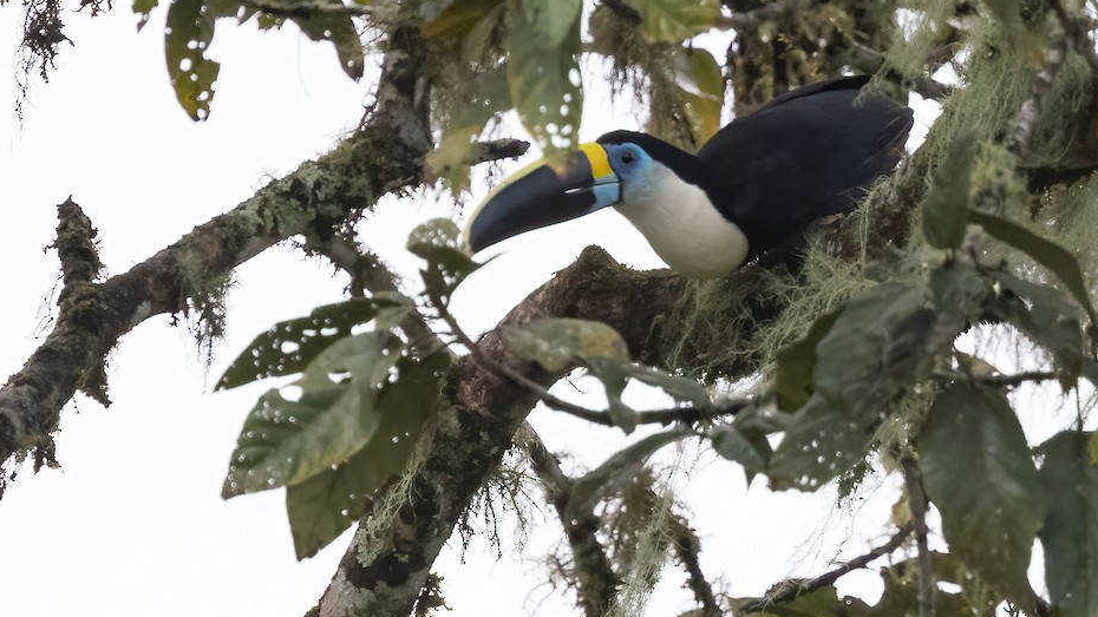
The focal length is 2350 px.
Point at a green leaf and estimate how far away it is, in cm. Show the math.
Pixel: (982, 485)
Edges: (954, 384), (1023, 606)
Span in the image = sqrt((1023 - 954)**2 + (606 - 384)**2) = 232 px
Physical span ~ 22.5 cm
Depth = focal length * physical span / span in the image = 2350 * 22.5 / 232 = 227.9 cm
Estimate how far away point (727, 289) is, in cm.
334.5
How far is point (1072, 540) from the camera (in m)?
2.26
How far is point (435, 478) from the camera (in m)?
3.23
